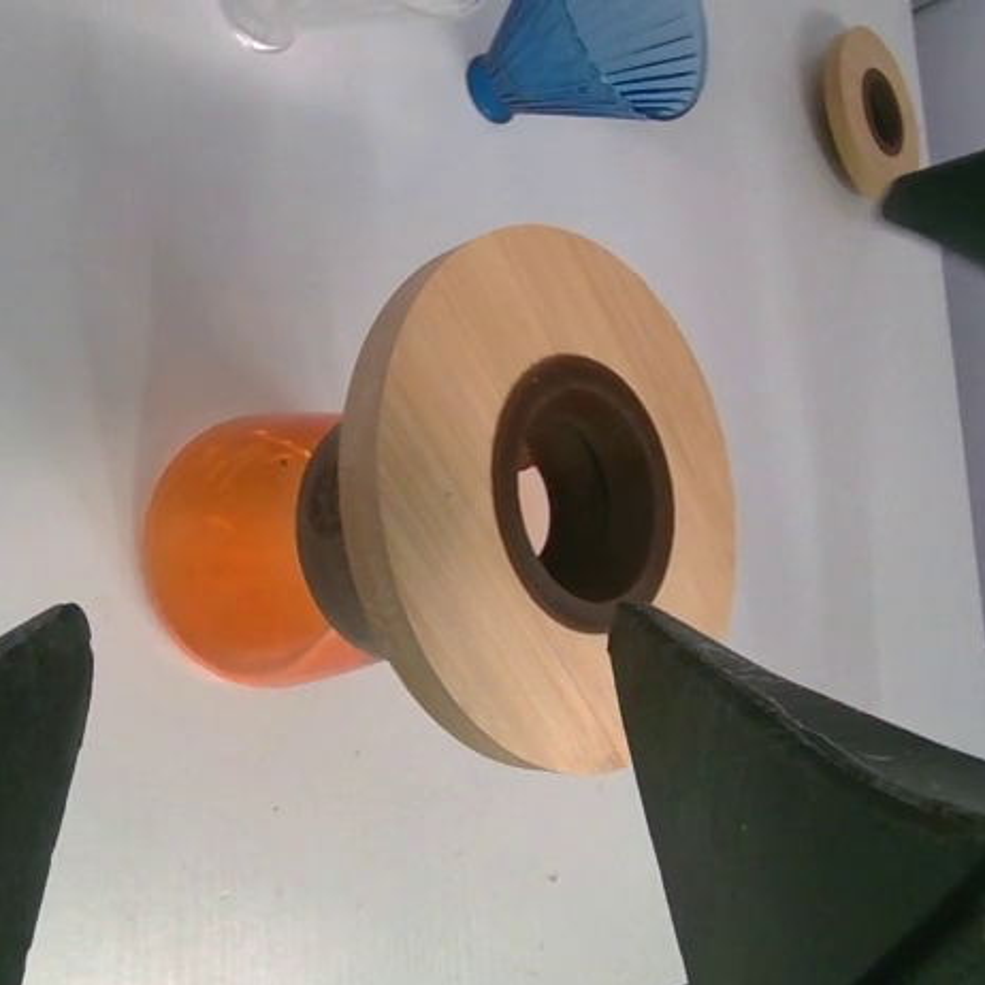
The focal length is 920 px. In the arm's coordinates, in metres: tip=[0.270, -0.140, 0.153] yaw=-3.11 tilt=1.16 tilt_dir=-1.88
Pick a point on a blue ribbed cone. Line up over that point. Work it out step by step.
Blue ribbed cone: at (630, 75)
Going straight down, the gripper lands at: (44, 644)
Gap right in the picture ≈ 0.210 m
Gap up in the picture ≈ 0.234 m
Picture right, in the arm's axes = (cos(yaw), sin(yaw)) = (cos(-3.11), sin(-3.11)) = (-1.000, -0.032)
Picture up, in the arm's axes = (-sin(yaw), cos(yaw)) = (0.032, -1.000)
Move = gap right × picture right + gap up × picture up = 0.210 × (-1.000, -0.032) + 0.234 × (0.032, -1.000) = (-0.203, -0.241) m
Goal = tip + move = (0.270, -0.140) + (-0.203, -0.241) = (0.067, -0.381) m
Distance to move = √((-0.203)² + (-0.241)²) = 0.315 m
Lined up to begin with (within 0.02 m)? 0.315 ≥ 0.02, so no
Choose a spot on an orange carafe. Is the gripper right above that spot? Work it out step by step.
Orange carafe: at (220, 542)
Going straight down, the gripper lands at: (44, 644)
Gap right in the picture ≈ 0.040 m
Gap up in the picture ≈ 0.030 m
Picture right, in the arm's axes = (cos(yaw), sin(yaw)) = (cos(-3.11), sin(-3.11)) = (-1.000, -0.032)
Picture up, in the arm's axes = (-sin(yaw), cos(yaw)) = (0.032, -1.000)
Move = gap right × picture right + gap up × picture up = 0.040 × (-1.000, -0.032) + 0.030 × (0.032, -1.000) = (-0.039, -0.031) m
Goal = tip + move = (0.270, -0.140) + (-0.039, -0.031) = (0.231, -0.171) m
Distance to move = √((-0.039)² + (-0.031)²) = 0.050 m
Lined up (within 0.02 m)? 0.050 ≥ 0.02, so no
